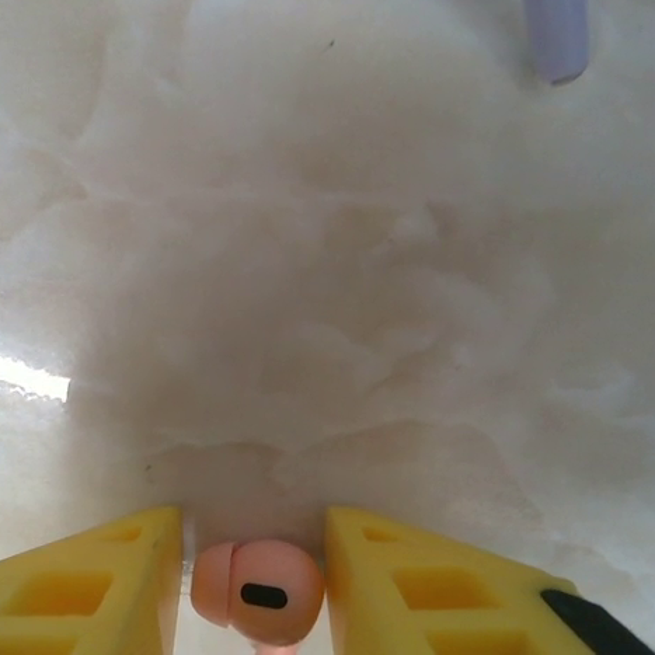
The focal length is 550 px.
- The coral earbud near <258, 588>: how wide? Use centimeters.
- 1.5 cm
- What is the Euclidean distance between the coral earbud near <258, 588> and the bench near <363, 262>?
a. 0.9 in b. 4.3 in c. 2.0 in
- c
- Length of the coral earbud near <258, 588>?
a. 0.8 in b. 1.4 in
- a
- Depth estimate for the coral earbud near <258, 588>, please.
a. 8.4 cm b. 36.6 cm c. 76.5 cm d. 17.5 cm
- a
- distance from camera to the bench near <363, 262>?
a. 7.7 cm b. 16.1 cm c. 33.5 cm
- a
